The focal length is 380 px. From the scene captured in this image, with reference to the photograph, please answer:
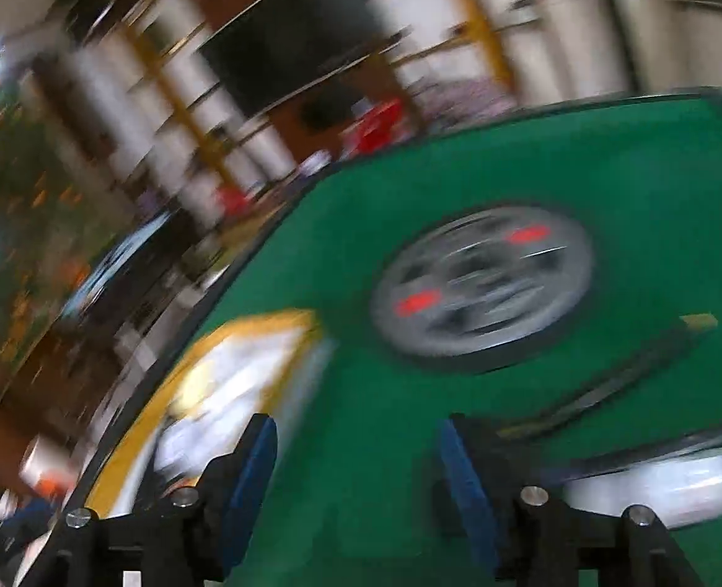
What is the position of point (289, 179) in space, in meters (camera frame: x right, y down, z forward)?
(-0.506, -0.812, 2.596)

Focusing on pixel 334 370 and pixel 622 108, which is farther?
pixel 622 108

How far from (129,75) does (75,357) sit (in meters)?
2.201

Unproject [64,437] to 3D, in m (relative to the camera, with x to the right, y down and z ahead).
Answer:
(-1.954, 0.903, 1.804)

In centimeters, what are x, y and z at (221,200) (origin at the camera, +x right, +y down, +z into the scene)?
(-104.7, -71.3, 269.7)

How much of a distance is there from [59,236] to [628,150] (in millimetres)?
3360

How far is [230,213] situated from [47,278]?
5.175 feet

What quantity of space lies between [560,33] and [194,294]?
2.509 metres

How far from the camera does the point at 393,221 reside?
1.556 ft

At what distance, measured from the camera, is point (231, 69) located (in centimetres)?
209.7

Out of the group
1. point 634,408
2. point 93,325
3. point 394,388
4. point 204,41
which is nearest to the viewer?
point 634,408

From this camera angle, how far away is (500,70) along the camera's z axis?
1.721 m

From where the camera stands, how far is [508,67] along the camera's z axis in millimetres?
1692

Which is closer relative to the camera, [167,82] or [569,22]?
[569,22]

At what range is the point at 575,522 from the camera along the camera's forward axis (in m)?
0.064

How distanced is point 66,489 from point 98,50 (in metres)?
3.332

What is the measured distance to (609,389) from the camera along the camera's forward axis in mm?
186

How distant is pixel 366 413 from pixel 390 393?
0.023 meters

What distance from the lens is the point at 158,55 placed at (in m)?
2.173

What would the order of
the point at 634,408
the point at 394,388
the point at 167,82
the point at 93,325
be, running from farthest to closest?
the point at 167,82 → the point at 93,325 → the point at 394,388 → the point at 634,408

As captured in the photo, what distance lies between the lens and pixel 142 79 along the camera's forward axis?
7.509 feet

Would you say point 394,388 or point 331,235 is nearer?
point 394,388

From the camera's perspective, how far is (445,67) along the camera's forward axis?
1.882 meters
